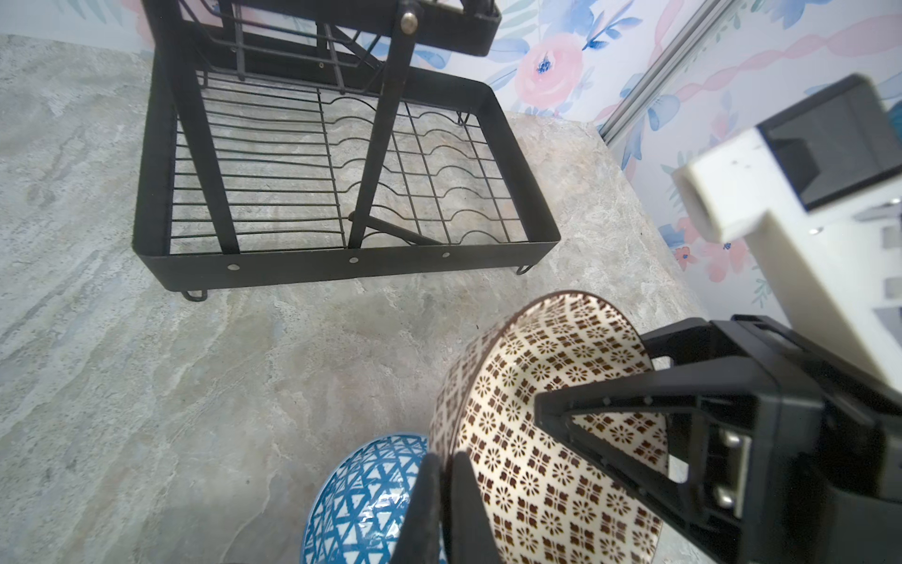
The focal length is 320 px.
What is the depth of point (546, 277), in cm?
45.8
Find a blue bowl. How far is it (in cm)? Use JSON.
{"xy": [355, 520], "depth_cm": 18.1}
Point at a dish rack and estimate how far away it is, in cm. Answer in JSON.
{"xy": [327, 163], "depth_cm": 39.6}
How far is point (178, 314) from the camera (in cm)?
27.8
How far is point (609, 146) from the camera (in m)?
0.750
